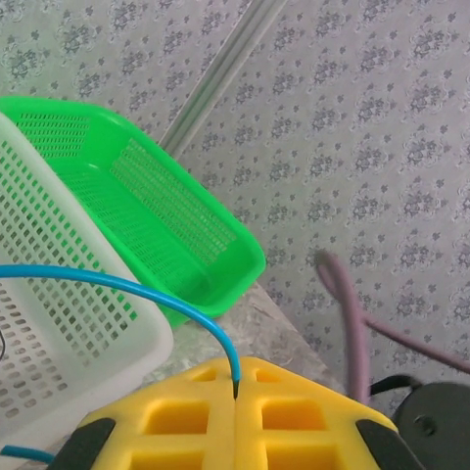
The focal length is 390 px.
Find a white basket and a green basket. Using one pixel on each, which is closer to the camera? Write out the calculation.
White basket: at (83, 342), depth ≈ 36.4 cm
Green basket: at (179, 240), depth ≈ 64.0 cm
Comparison: 36.4 < 64.0
Closer to the camera: white basket
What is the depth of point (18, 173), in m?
0.40
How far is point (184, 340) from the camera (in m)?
0.50
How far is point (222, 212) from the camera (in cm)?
61.6
